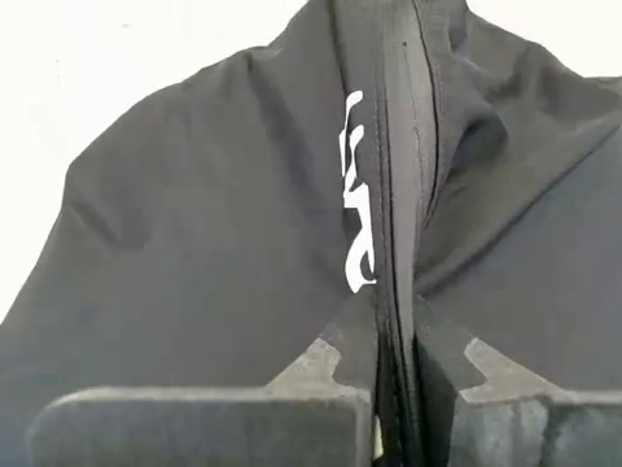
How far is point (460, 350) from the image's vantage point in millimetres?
68

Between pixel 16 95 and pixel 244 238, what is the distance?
0.268m

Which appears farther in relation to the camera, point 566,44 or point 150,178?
point 566,44

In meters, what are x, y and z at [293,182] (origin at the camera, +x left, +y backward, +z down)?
(0.009, -0.232, -0.028)

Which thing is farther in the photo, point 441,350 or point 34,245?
point 34,245

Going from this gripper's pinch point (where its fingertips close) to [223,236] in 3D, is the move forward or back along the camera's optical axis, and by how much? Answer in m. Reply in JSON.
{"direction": "forward", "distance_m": 0.117}

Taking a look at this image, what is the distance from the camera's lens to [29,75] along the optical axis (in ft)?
1.209

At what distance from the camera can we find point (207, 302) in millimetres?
214

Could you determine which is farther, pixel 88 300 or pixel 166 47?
pixel 166 47

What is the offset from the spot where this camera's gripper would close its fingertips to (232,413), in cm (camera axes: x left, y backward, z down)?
(2.7, 7.3, -0.4)

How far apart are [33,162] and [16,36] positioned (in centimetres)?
14.2

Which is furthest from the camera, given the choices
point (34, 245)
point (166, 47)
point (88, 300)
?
point (166, 47)

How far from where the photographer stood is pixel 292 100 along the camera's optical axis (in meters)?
0.238

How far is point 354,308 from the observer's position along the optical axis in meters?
0.087

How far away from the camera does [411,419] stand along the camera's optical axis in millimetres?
78

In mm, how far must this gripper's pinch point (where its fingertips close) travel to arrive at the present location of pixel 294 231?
121

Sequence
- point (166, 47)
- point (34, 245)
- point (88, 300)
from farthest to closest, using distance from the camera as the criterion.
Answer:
point (166, 47) > point (34, 245) > point (88, 300)

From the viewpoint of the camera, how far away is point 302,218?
22.5 cm

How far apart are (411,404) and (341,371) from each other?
0.081ft

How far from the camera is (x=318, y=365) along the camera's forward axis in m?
0.064

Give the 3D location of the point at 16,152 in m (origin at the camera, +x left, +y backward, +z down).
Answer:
(0.220, -0.333, -0.061)

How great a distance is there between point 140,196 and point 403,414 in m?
0.202

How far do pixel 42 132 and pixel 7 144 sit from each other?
0.025 metres

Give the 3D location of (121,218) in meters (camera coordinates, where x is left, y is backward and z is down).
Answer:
(0.102, -0.236, -0.008)

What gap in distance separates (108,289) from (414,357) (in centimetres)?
18.7

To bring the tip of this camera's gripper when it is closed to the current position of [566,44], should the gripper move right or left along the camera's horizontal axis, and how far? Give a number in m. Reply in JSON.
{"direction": "right", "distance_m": 0.240}

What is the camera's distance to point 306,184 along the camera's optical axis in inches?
9.00
